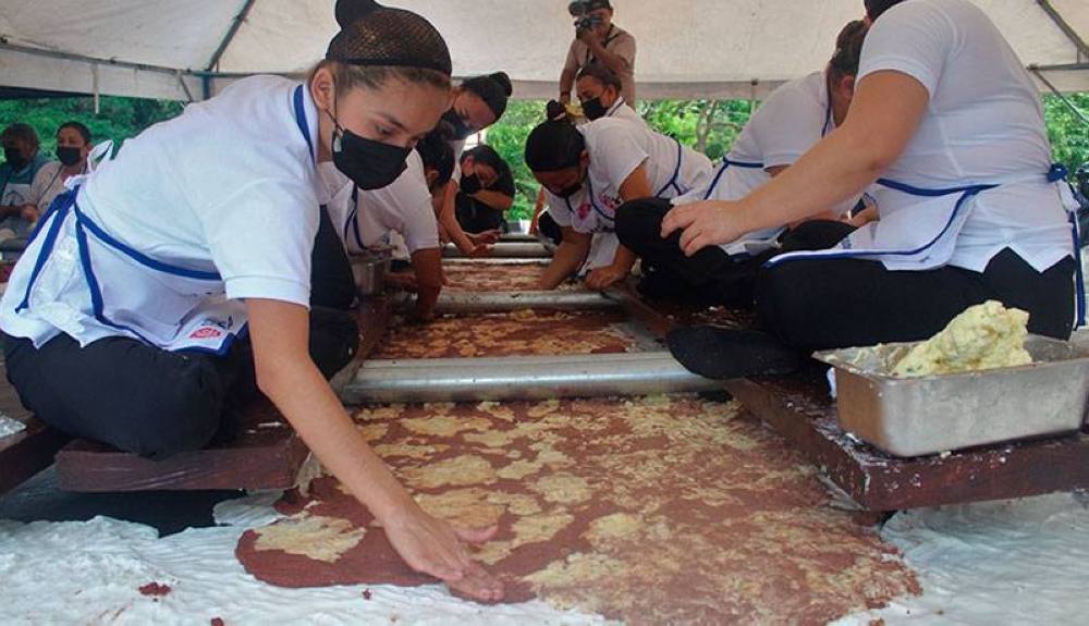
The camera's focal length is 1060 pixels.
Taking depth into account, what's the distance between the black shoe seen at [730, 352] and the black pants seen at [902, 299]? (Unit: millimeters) It comes to 378 mm.
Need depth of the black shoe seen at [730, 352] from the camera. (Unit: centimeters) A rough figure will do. 215 cm or so.
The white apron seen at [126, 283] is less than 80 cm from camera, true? no
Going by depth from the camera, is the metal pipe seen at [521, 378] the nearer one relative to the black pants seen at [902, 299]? no
